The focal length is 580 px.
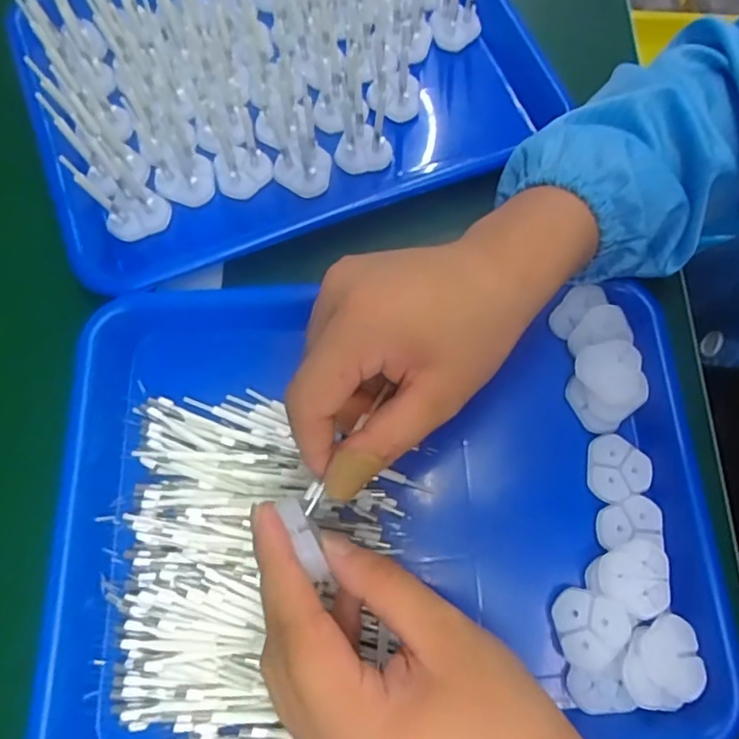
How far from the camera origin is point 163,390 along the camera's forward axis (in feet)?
1.12

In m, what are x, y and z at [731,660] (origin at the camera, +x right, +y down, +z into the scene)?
(0.178, 0.144, 0.277)

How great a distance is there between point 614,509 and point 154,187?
33.9cm

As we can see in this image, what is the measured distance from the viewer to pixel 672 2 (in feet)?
4.65

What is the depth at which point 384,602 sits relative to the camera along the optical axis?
229mm

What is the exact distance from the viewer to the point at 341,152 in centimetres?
38.0

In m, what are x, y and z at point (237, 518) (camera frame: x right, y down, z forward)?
(-0.069, 0.078, 0.314)

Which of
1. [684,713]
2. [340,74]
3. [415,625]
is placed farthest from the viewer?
[340,74]

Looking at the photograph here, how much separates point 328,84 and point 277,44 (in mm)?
58

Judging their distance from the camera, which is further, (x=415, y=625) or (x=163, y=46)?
(x=163, y=46)

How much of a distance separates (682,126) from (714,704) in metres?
0.29

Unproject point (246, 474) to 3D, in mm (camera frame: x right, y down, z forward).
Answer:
(-65, 56, 316)

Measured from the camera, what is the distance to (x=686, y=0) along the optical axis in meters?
1.38

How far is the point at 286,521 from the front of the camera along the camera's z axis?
0.24 meters

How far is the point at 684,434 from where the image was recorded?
0.32 meters

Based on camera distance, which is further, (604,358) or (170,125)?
(170,125)

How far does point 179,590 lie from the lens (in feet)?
0.99

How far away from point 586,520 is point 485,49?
1.124ft

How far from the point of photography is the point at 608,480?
315 millimetres

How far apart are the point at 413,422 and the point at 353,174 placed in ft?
0.69

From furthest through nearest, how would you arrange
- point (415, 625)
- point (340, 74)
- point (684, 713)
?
1. point (340, 74)
2. point (684, 713)
3. point (415, 625)

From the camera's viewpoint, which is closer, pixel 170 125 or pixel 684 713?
pixel 684 713

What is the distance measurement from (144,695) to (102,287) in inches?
8.51
